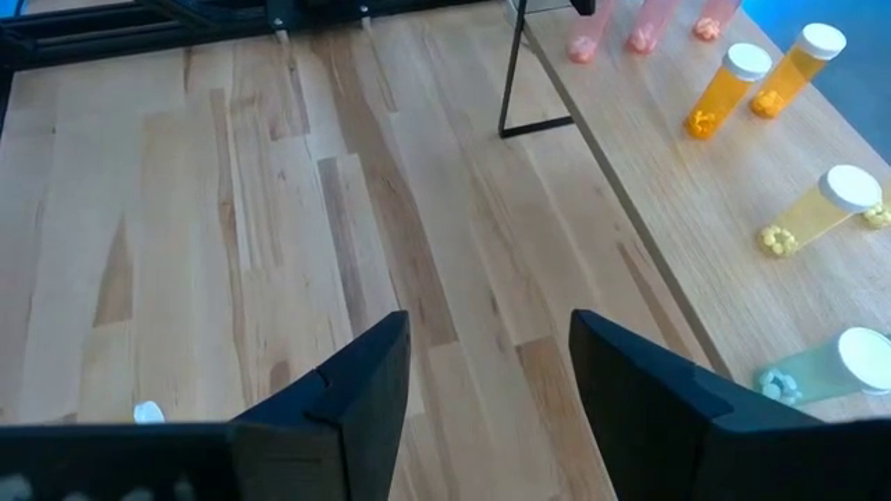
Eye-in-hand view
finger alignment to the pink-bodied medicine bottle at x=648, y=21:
Right by 5.5in; up by 4.0in.
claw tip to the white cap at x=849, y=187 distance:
9.2in.
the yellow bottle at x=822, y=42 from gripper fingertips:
12.8in.
